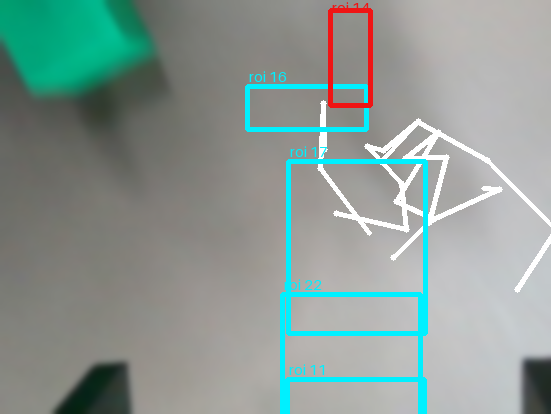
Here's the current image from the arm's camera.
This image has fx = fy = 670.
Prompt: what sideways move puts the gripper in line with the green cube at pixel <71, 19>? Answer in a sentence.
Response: Laterally, the green cube at pixel <71, 19> lies away from the gripper tips by 8.2 cm left.

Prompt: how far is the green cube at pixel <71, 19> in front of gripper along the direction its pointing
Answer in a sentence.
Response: Measured along the approach axis, the fingertips are short of the green cube at pixel <71, 19> by 5.4 cm.

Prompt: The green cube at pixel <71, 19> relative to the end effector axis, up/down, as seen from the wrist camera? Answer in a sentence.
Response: In gripper coordinates, the vertical delta from the gripper's pointing axis to the green cube at pixel <71, 19> is 8.8 cm up.

